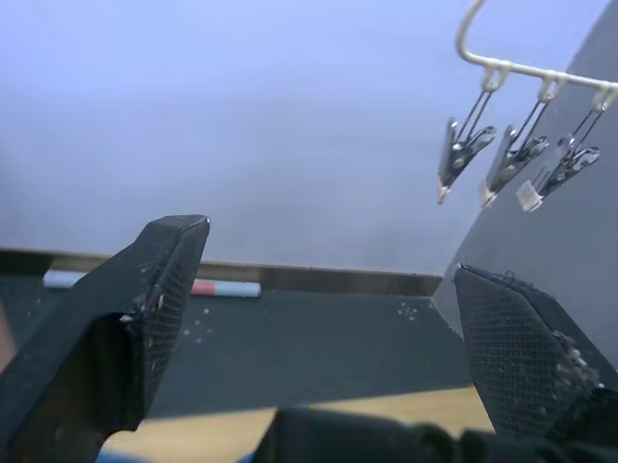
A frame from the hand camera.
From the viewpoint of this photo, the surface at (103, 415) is 7 centimetres away.
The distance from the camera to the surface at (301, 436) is 5 centimetres.
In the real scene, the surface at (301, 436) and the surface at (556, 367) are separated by 5 centimetres, point to point.
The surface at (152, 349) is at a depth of 7 centimetres.
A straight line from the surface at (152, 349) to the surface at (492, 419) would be 7 centimetres long.
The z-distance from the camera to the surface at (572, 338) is 7 centimetres.
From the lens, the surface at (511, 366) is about 8 centimetres away.
